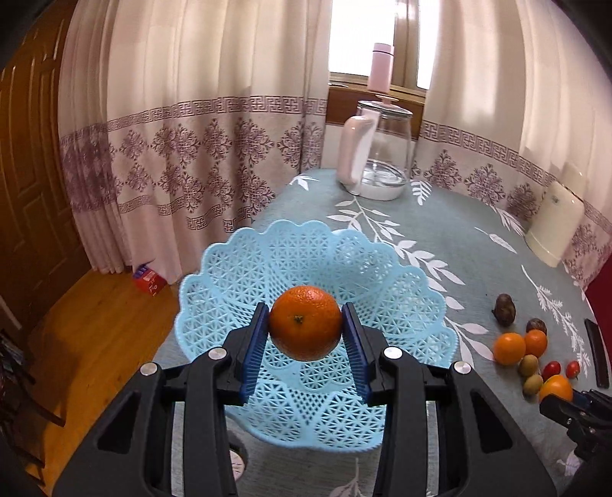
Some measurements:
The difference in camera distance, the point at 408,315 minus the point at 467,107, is -0.23 metres.
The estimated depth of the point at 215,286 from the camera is 0.18 metres.
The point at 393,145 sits 0.41 metres from the camera.
